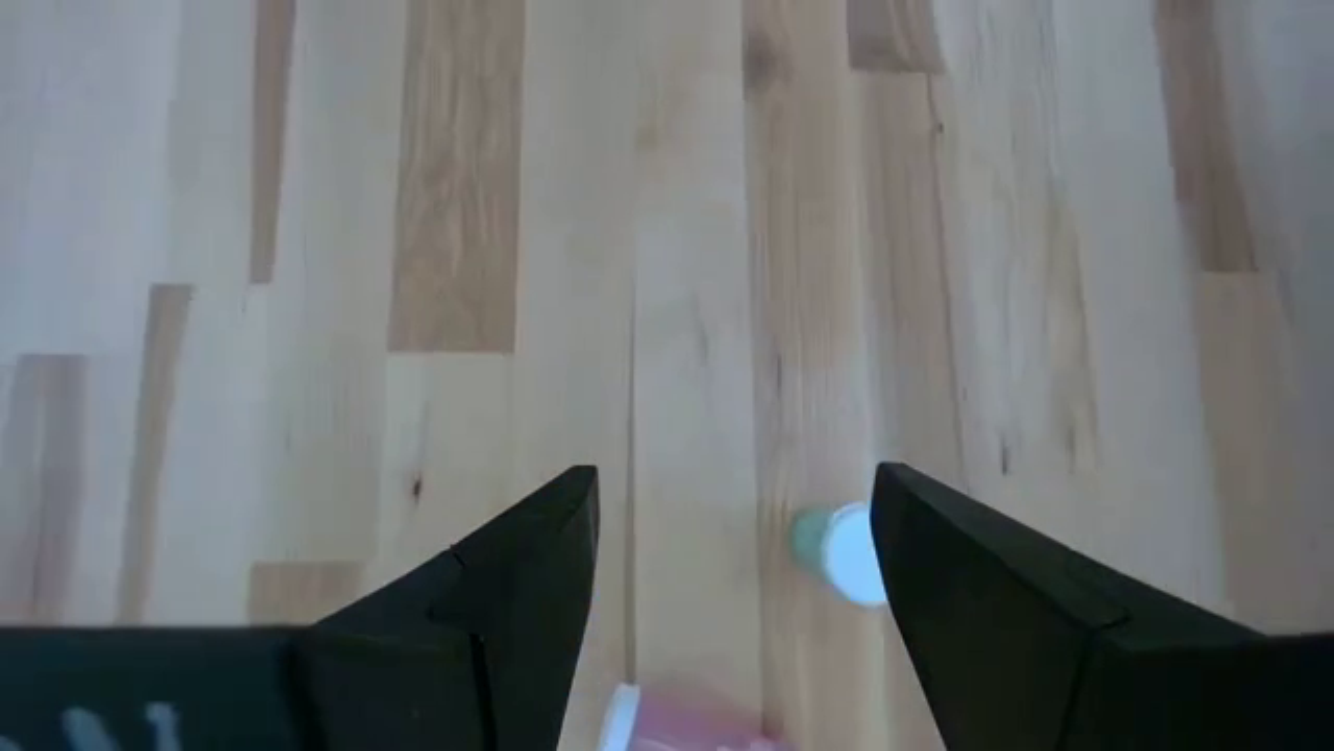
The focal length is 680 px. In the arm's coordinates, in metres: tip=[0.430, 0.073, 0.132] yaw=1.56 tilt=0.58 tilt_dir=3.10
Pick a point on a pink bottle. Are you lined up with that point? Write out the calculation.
Pink bottle: at (688, 718)
Spot straight below the gripper: (699, 513)
Offset right in the picture: about -0.004 m
Offset up in the picture: about -0.069 m
Picture right, in the arm's axes = (cos(yaw), sin(yaw)) = (cos(1.56), sin(1.56)) = (0.011, 1.000)
Picture up, in the arm's axes = (-sin(yaw), cos(yaw)) = (-1.000, 0.011)
Move = offset right * picture right + offset up * picture up = -0.004 * (0.011, 1.000) + (-0.069) * (-1.000, 0.011) = (0.069, -0.005) m
New position = tip + move = (0.430, 0.073) + (0.069, -0.005) = (0.499, 0.068) m
Length of the move = sqrt(0.069^2 + (-0.005)^2) = 0.069 m
Lined up (within 0.02 m)? 0.069 >= 0.02, so no
